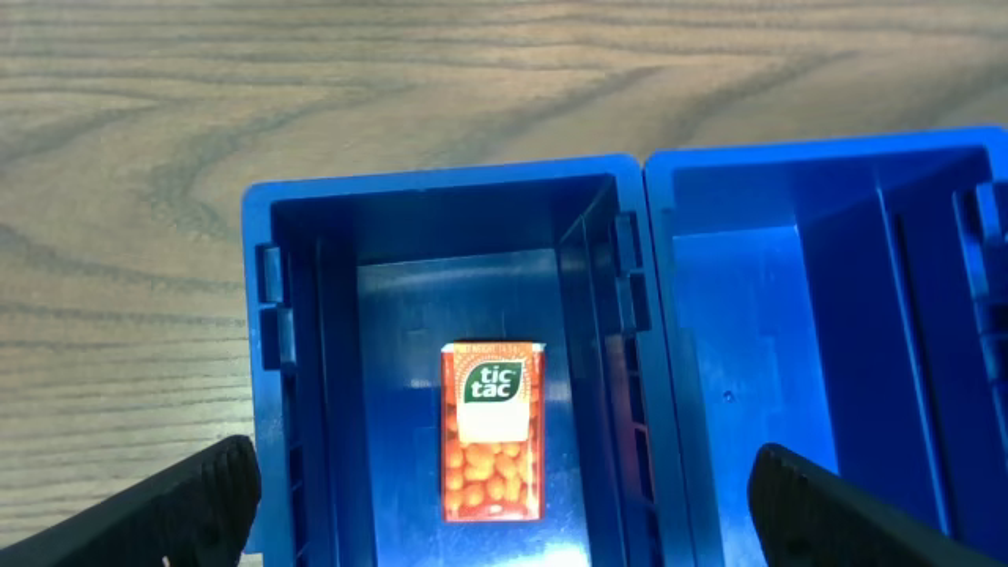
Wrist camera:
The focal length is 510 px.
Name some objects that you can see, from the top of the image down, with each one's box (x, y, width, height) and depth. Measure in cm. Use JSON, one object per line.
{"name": "blue plastic bin", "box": [243, 129, 765, 438], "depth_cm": 19.0}
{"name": "orange tic tac box", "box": [441, 342, 102, 181], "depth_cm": 15.5}

